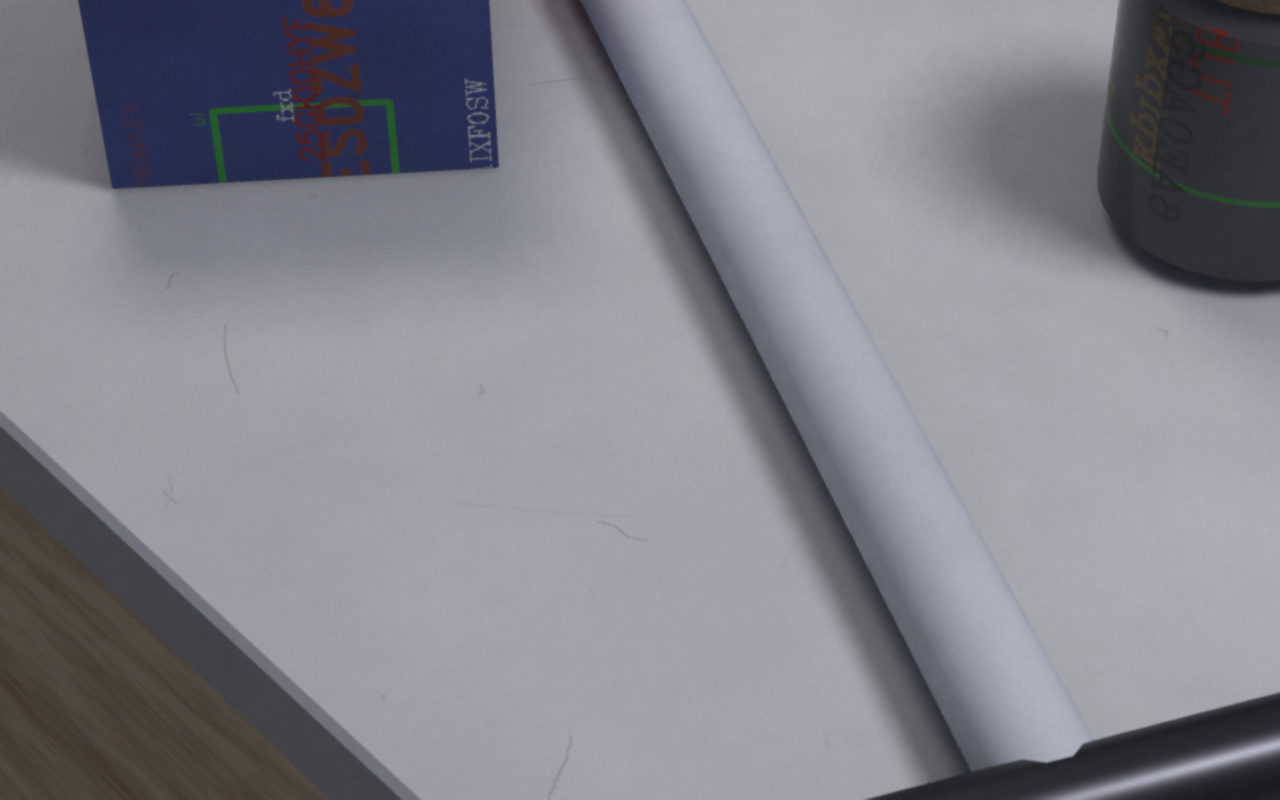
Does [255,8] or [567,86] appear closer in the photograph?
[255,8]

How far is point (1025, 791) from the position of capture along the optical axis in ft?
1.81

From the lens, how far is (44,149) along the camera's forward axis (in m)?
0.74

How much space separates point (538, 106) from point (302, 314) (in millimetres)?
99

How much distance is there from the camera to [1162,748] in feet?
1.83

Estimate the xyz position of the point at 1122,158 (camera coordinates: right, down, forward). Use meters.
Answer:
(0.117, -0.059, 0.691)

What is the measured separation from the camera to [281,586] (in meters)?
0.63

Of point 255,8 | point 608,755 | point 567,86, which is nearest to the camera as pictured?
point 608,755

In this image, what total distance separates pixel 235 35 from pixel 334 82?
2.8 cm

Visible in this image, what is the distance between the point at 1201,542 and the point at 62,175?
0.31 meters

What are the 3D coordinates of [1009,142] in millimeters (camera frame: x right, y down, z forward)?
(96, -67, 739)

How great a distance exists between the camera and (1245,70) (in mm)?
648

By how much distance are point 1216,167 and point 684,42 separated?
0.470 ft

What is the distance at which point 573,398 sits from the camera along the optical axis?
67.1 cm

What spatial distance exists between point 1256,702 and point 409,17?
270 mm

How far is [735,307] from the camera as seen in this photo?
0.69 m

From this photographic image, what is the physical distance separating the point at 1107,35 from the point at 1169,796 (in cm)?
28.2

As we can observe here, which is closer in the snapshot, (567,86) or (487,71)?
(487,71)

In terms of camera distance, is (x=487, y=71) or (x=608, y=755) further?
(x=487, y=71)

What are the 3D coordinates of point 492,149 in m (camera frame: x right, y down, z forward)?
(-0.038, -0.064, 0.728)

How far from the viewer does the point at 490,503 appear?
64.6 centimetres

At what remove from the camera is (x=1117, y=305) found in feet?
2.27

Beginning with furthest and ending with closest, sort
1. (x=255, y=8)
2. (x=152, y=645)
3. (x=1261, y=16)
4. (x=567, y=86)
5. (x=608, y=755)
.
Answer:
1. (x=152, y=645)
2. (x=567, y=86)
3. (x=255, y=8)
4. (x=1261, y=16)
5. (x=608, y=755)
